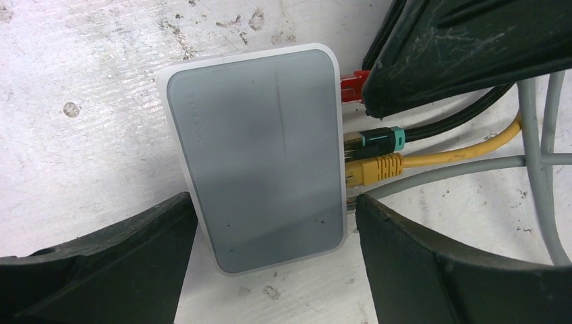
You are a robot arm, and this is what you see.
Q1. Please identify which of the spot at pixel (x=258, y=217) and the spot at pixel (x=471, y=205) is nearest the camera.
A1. the spot at pixel (x=258, y=217)

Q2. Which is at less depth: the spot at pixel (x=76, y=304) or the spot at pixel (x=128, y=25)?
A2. the spot at pixel (x=76, y=304)

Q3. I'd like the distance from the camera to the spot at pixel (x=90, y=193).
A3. about 14.5 centimeters

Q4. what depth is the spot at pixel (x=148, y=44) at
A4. about 14.0 centimeters

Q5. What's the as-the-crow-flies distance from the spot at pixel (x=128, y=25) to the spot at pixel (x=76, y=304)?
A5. about 12.4 centimeters

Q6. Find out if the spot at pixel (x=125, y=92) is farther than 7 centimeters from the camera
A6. yes

